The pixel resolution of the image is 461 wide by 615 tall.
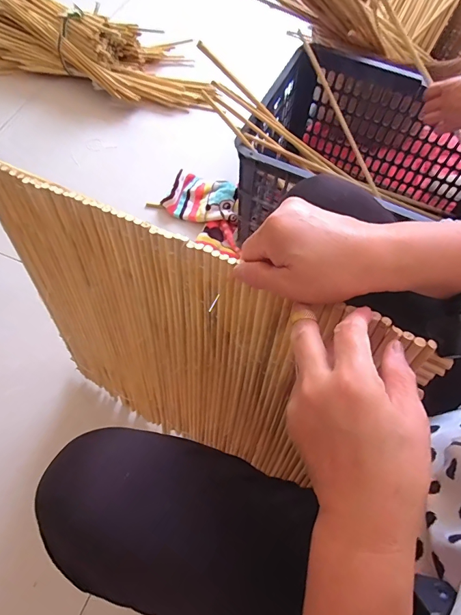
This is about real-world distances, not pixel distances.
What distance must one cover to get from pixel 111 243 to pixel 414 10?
42.35 inches

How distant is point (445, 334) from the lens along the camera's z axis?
282 millimetres

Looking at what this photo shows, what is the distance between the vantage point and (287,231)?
26.3cm

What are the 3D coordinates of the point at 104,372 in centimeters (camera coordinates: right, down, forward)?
(-21.7, 11.4, 65.4)

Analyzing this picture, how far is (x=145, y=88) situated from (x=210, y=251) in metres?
0.933

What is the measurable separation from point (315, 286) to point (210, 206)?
0.676 metres

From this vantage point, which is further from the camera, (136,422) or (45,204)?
(136,422)

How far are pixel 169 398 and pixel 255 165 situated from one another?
1.341 ft

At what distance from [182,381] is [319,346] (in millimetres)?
297

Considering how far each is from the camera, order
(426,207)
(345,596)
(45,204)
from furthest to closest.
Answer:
1. (426,207)
2. (45,204)
3. (345,596)

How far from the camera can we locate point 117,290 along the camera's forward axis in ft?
1.434

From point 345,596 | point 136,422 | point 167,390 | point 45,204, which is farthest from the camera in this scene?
point 136,422

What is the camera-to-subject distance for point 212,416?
1.754 feet

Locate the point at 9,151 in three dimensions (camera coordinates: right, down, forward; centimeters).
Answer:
(-56.0, -39.4, 98.0)

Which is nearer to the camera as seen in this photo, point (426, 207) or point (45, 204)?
point (45, 204)

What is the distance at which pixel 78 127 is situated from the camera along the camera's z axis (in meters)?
1.003

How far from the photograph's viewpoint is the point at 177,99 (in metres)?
1.063

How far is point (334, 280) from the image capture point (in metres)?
0.259

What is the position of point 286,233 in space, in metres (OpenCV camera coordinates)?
(0.039, -0.051, 0.263)

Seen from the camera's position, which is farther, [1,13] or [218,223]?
[1,13]

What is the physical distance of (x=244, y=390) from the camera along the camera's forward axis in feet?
1.466

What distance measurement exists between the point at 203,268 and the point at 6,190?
0.230 m

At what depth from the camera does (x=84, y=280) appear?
45.8 cm
